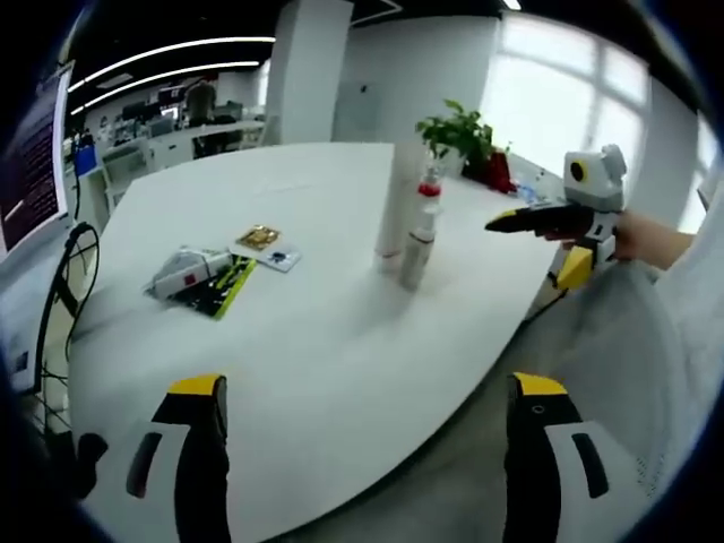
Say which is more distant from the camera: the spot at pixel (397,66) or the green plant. spot at pixel (397,66)
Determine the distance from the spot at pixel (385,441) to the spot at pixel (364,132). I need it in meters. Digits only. 3.617
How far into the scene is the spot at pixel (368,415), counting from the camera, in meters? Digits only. 0.193
